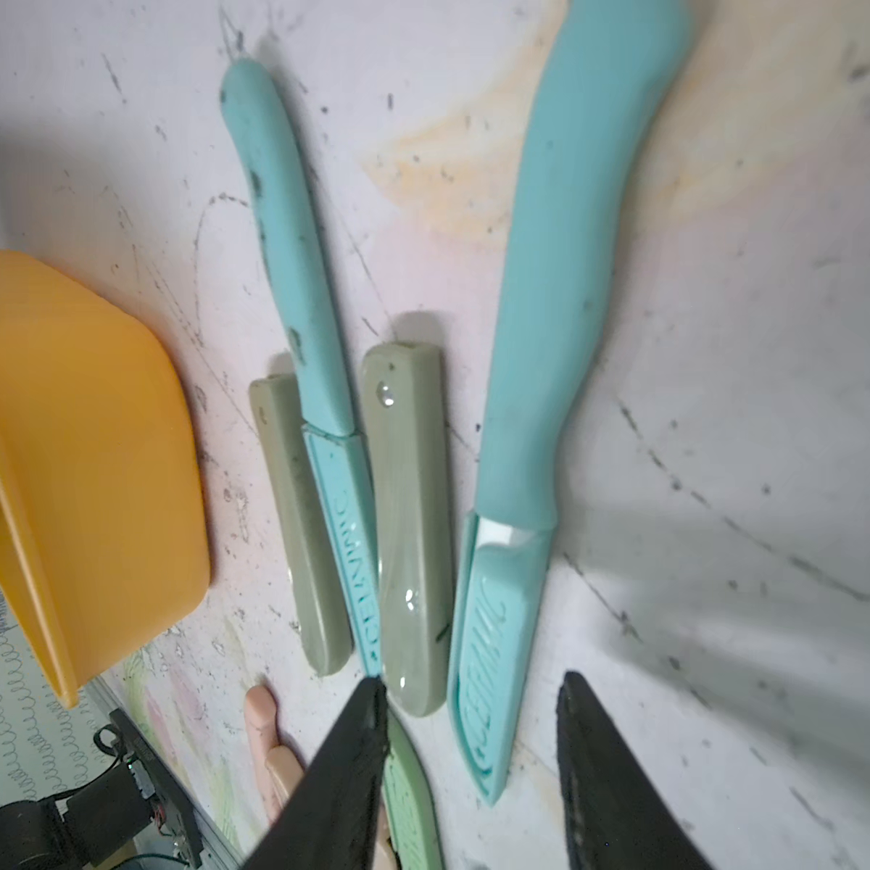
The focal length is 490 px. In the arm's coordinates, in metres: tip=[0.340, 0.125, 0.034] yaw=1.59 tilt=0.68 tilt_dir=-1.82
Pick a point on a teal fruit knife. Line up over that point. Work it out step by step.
Teal fruit knife: pixel (622, 40)
Going straight down, the gripper lands at: (521, 646)
Error right in the picture ≈ 0.016 m
Error up in the picture ≈ 0.103 m
Picture right, in the arm's axes = (cos(yaw), sin(yaw)) = (cos(1.59), sin(1.59)) = (-0.019, 1.000)
Picture up, in the arm's axes = (-sin(yaw), cos(yaw)) = (-1.000, -0.019)
Move = error right × picture right + error up × picture up = 0.016 × (-0.019, 1.000) + 0.103 × (-1.000, -0.019) = (-0.103, 0.014) m
Goal = tip + move = (0.340, 0.125) + (-0.103, 0.014) = (0.237, 0.139) m
Length of the move = √((-0.103)² + 0.014²) = 0.104 m
Lined up already (within 0.02 m)? 0.104 ≥ 0.02, so no
